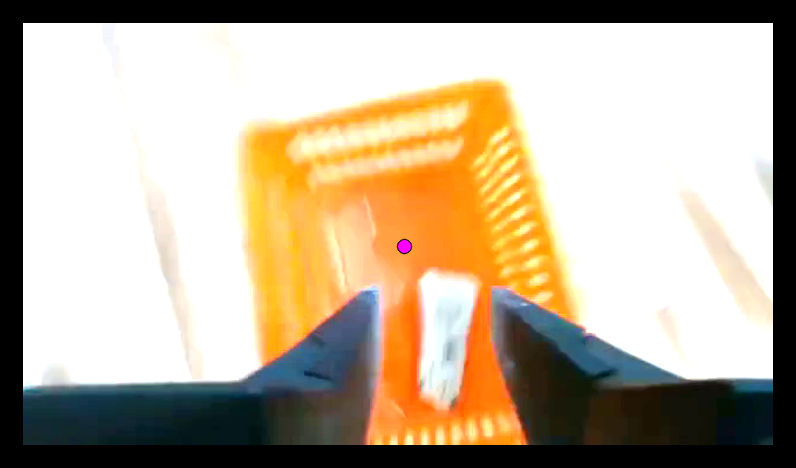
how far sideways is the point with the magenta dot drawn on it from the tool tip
left: 0.4 in

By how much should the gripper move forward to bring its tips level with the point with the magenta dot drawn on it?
around 3.6 in

